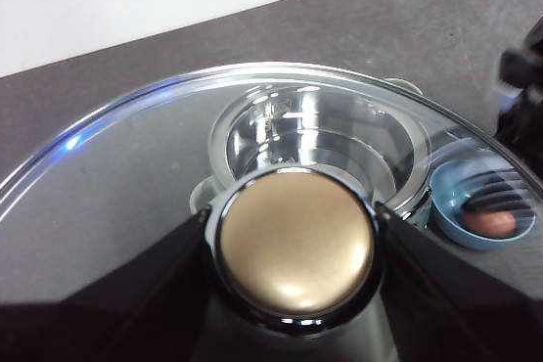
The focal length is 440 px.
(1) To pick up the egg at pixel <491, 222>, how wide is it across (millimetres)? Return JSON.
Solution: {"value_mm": 28}
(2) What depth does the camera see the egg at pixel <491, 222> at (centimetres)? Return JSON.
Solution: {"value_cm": 50.0}
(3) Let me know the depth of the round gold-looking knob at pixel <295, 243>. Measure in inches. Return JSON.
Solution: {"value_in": 3.9}
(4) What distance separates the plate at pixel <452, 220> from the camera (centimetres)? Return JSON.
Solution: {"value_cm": 50.5}
